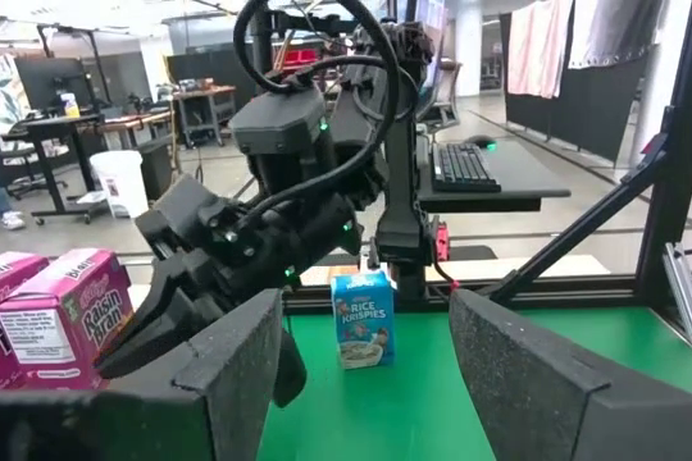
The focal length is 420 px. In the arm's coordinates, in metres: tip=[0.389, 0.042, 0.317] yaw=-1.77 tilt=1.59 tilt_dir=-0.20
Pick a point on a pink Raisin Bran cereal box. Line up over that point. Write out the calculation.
Pink Raisin Bran cereal box: pixel (62, 314)
Going straight down, the gripper lands: below the picture
Offset right in the picture ≈ -0.177 m
Offset up in the picture ≈ 0.120 m
Picture right, in the arm's axes = (cos(yaw), sin(yaw)) = (cos(-1.77), sin(-1.77)) = (-0.198, -0.980)
Picture up, in the arm's axes = (-sin(yaw), cos(yaw)) = (0.980, -0.198)
Move = offset right × picture right + offset up × picture up = -0.177 × (-0.198, -0.980) + 0.120 × (0.980, -0.198) = (0.153, 0.150) m
Goal = tip + move = (0.389, 0.042) + (0.153, 0.150) = (0.542, 0.192) m
Length of the move = √(0.153² + 0.150²) = 0.214 m
Lined up before the move (within 0.02 m)? 0.214 ≥ 0.02, so no
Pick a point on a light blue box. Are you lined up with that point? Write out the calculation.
Light blue box: pixel (360, 292)
Going straight down, the gripper lands: below the picture
Offset right in the picture ≈ 0.010 m
Offset up in the picture ≈ 0.364 m
Picture right, in the arm's axes = (cos(yaw), sin(yaw)) = (cos(-1.77), sin(-1.77)) = (-0.198, -0.980)
Picture up, in the arm's axes = (-sin(yaw), cos(yaw)) = (0.980, -0.198)
Move = offset right × picture right + offset up × picture up = 0.010 × (-0.198, -0.980) + 0.364 × (0.980, -0.198) = (0.355, -0.082) m
Goal = tip + move = (0.389, 0.042) + (0.355, -0.082) = (0.744, -0.040) m
Length of the move = √(0.355² + (-0.082)²) = 0.364 m
Lined up (within 0.02 m)? 0.364 ≥ 0.02, so no
